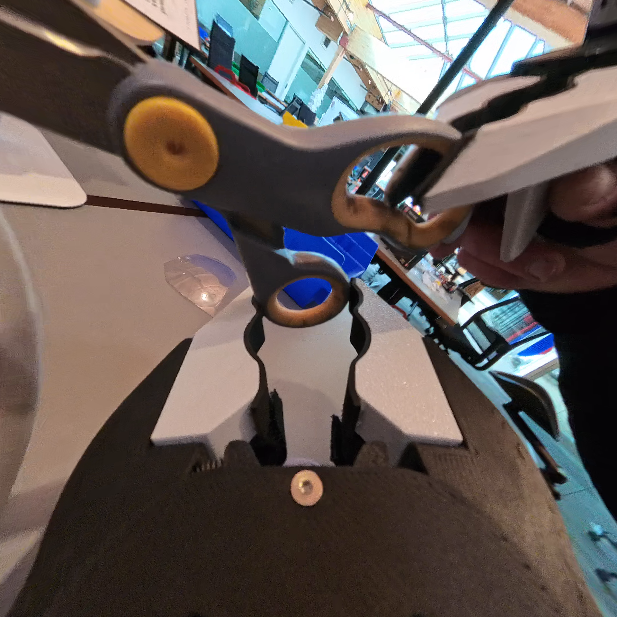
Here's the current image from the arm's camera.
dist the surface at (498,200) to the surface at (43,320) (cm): 29
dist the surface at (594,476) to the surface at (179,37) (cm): 58
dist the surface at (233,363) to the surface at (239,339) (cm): 1
